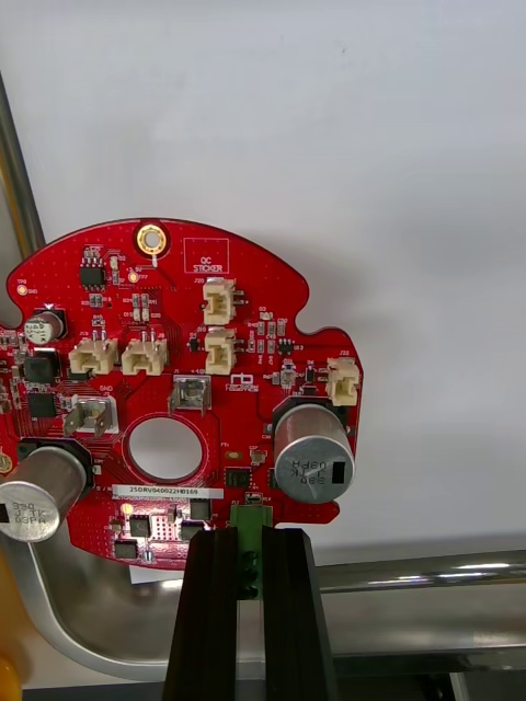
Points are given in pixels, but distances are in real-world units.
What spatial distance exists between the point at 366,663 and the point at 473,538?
6.2 cm

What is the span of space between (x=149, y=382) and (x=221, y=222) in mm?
51

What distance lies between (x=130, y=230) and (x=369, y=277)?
0.236ft

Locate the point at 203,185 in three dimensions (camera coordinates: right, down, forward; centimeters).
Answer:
(-1.4, -4.3, 12.1)

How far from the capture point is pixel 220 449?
0.111 metres

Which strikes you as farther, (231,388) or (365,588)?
(365,588)

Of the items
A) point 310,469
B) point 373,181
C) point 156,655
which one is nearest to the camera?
point 310,469

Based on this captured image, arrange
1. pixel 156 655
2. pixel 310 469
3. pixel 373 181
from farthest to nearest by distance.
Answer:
pixel 156 655 → pixel 373 181 → pixel 310 469

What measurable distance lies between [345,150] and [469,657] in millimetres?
173

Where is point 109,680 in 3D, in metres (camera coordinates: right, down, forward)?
(-0.068, 0.163, 0.203)

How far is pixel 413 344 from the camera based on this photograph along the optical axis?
0.138 metres

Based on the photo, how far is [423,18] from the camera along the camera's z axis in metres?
0.107

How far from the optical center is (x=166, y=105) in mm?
114

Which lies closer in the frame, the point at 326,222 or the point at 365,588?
the point at 326,222

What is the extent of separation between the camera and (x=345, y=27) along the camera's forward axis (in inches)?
4.24

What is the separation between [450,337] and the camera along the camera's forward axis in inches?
5.40

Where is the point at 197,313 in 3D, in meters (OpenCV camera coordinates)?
(-0.013, -0.006, 0.100)

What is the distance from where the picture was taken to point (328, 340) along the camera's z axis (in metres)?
0.102

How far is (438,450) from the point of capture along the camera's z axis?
15.3 cm

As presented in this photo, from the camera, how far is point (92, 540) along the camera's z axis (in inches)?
4.72

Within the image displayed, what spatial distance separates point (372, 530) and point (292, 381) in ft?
0.316

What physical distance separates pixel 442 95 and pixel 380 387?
3.40 inches

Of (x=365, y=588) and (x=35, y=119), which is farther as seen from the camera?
(x=365, y=588)
